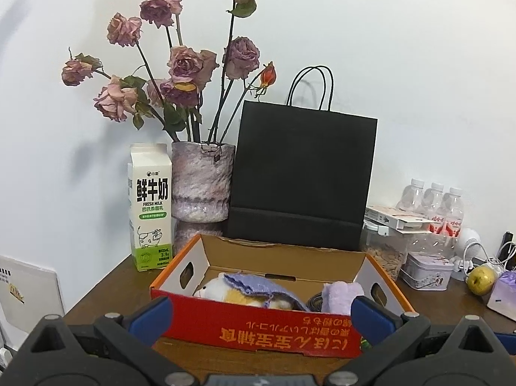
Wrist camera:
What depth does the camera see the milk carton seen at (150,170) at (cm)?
45.1 centimeters
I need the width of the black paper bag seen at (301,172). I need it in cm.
25.0 centimeters
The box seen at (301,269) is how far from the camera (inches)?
20.8 inches
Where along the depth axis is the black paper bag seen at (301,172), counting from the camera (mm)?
499 millimeters
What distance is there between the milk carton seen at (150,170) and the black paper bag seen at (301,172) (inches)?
10.6 inches
